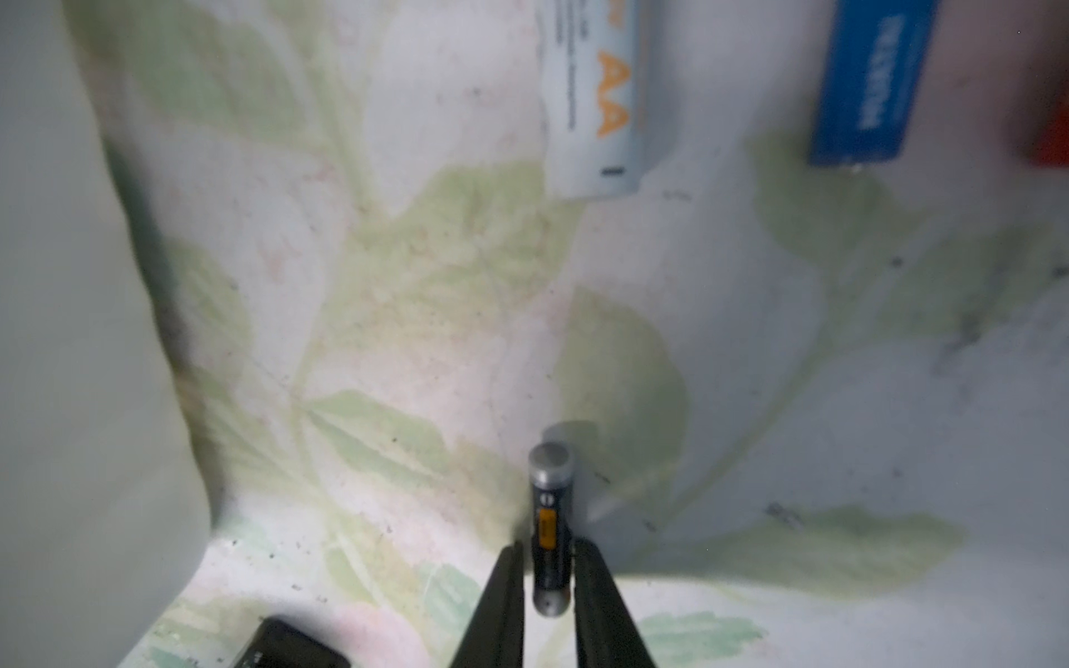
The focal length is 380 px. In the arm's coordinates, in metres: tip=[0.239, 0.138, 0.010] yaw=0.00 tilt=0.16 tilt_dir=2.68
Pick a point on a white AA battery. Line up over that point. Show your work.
White AA battery: pixel (593, 116)
Going straight down, the gripper lands at: (540, 558)
Offset right in the image ~ 0.008 m
Offset up in the image ~ 0.089 m
Image right, in the arm's axes = (cos(yaw), sin(yaw)) = (cos(0.00), sin(0.00)) = (1.000, 0.000)
Image up, in the arm's axes = (-sin(yaw), cos(yaw)) = (0.000, 1.000)
Move = offset right * image right + offset up * image up = 0.008 * (1.000, 0.000) + 0.089 * (0.000, 1.000) = (0.008, 0.089) m
New position = tip + move = (0.239, 0.138) + (0.008, 0.089) = (0.247, 0.227) m
Length of the move = sqrt(0.008**2 + 0.089**2) = 0.089 m
Already lined up (within 0.02 m)? 0.089 >= 0.02, so no
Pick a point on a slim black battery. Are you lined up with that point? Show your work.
Slim black battery: pixel (552, 521)
Going straight down, the gripper lands at: (540, 558)
Offset right in the image ~ 0.003 m
Offset up in the image ~ 0.020 m
Image right, in the arm's axes = (cos(yaw), sin(yaw)) = (cos(0.00), sin(0.00)) = (1.000, 0.000)
Image up, in the arm's axes = (-sin(yaw), cos(yaw)) = (0.000, 1.000)
Move = offset right * image right + offset up * image up = 0.003 * (1.000, 0.000) + 0.020 * (0.000, 1.000) = (0.003, 0.020) m
New position = tip + move = (0.239, 0.138) + (0.003, 0.020) = (0.242, 0.158) m
Length of the move = sqrt(0.003**2 + 0.020**2) = 0.02022 m
Lined up (within 0.02 m)? 0.02022 >= 0.02, so no
